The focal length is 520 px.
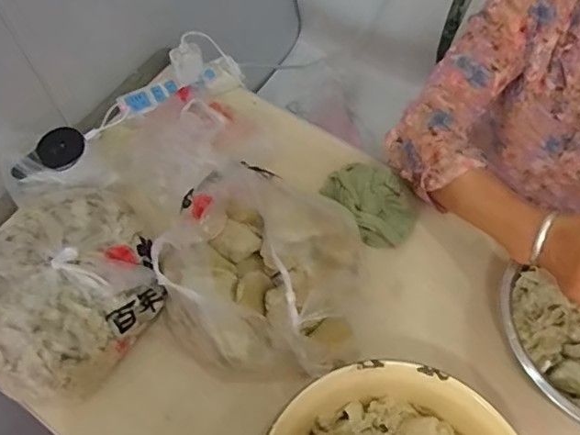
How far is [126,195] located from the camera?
2.301ft

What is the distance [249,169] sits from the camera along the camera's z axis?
0.65 m

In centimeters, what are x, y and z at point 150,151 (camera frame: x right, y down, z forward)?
(-18.8, -8.8, 69.3)

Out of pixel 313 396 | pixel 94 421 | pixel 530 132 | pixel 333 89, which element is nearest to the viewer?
pixel 313 396

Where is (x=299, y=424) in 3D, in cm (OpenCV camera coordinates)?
(1.0, 21.8, 54.9)

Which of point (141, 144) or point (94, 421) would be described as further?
point (141, 144)

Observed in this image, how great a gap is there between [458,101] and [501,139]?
0.14m

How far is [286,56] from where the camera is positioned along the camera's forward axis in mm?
1344

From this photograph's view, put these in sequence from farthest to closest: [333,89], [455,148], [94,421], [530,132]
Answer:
1. [333,89]
2. [530,132]
3. [455,148]
4. [94,421]

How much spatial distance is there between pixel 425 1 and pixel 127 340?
868 mm

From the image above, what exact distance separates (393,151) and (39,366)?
513 mm

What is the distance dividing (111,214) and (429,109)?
431 millimetres

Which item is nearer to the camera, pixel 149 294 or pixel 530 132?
pixel 149 294

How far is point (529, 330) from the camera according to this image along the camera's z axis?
63.6cm

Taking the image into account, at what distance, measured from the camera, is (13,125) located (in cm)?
66.5

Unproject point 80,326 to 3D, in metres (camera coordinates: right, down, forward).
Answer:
(-0.236, 0.122, 0.577)

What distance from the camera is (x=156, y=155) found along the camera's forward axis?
68.4 cm

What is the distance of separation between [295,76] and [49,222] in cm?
65.2

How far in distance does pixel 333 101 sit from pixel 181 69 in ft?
1.34

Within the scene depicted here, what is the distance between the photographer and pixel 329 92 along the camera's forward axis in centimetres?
109.9

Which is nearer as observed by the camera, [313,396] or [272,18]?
[313,396]

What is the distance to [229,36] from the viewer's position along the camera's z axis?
110.9 centimetres

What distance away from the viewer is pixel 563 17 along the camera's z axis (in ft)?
2.19
